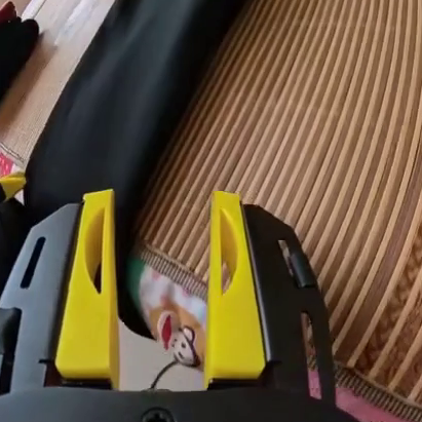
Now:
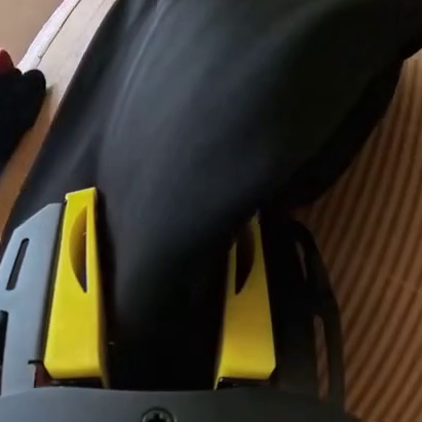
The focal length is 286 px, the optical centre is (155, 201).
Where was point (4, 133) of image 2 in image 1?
[7, 63]
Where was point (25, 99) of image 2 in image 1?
[23, 40]
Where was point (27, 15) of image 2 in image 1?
out of view
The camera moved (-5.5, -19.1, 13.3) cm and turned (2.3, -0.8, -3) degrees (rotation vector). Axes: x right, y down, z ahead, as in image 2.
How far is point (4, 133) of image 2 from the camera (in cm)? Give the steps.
Same point in image 1: (7, 63)
Lens distortion: too large to triangulate
Estimated depth ≈ 43.9 cm
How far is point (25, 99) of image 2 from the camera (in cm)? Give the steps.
Same point in image 1: (23, 40)
Lens distortion: too large to triangulate
Estimated depth ≈ 43.9 cm
